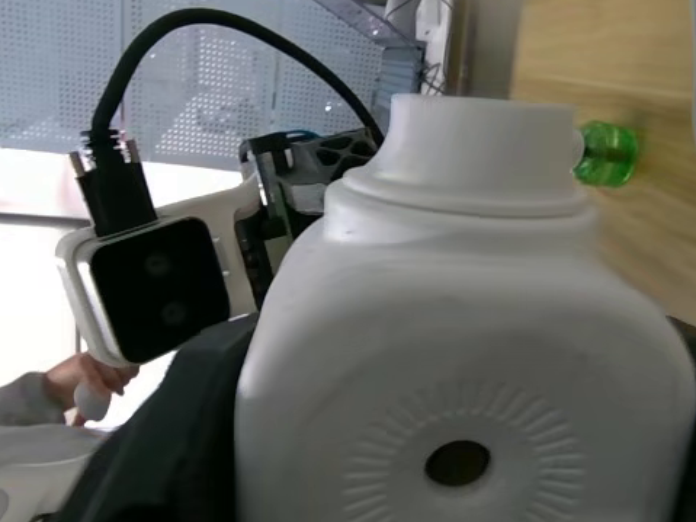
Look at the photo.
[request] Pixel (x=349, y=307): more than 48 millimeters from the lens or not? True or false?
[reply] true
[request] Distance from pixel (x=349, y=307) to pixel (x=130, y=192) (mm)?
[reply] 147 millimeters
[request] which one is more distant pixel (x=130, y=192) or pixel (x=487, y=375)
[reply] pixel (x=130, y=192)
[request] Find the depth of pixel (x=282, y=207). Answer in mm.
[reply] 206 millimeters
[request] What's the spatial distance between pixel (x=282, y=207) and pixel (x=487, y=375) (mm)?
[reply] 150 millimeters
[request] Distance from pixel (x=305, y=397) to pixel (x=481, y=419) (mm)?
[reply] 21 millimeters
